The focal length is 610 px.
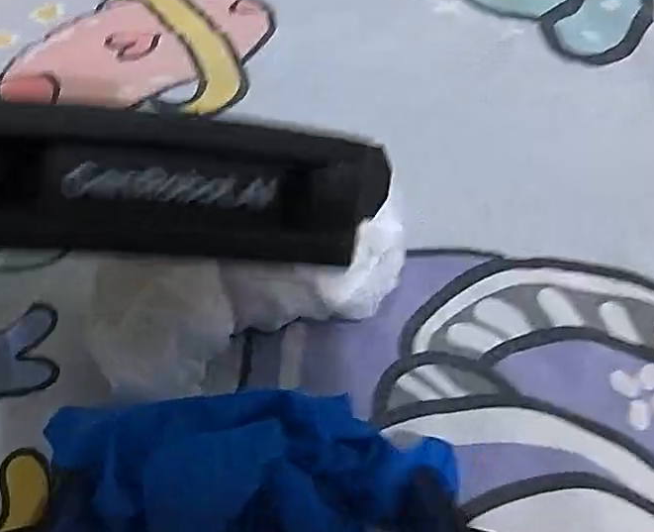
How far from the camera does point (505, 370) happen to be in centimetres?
14.5

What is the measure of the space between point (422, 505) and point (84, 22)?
1.111ft

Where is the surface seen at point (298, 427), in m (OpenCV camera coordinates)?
(-0.005, 0.029, 0.109)

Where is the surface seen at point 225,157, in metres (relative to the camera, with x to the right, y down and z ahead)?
(-0.013, -0.015, 0.080)

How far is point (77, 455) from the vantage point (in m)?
0.106

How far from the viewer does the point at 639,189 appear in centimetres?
18.1

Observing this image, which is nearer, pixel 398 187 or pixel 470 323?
pixel 470 323

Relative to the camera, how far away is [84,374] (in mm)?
158

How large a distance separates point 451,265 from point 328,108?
88 millimetres

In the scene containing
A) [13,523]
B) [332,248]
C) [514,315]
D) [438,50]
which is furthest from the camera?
[438,50]

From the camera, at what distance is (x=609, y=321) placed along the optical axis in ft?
0.493

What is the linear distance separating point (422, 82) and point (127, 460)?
7.22 inches

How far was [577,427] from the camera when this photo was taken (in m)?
0.132

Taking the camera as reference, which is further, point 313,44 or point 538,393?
point 313,44

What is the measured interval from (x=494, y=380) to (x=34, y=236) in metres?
0.111

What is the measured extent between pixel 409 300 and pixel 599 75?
14.1 cm

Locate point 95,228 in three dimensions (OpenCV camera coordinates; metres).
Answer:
(-0.030, -0.005, 0.075)

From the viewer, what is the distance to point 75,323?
171 millimetres

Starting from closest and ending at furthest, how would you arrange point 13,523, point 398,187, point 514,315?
point 13,523 < point 514,315 < point 398,187

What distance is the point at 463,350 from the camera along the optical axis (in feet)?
0.494

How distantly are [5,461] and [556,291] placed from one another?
6.13 inches

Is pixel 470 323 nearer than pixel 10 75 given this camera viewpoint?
Yes

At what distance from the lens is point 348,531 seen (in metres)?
0.102
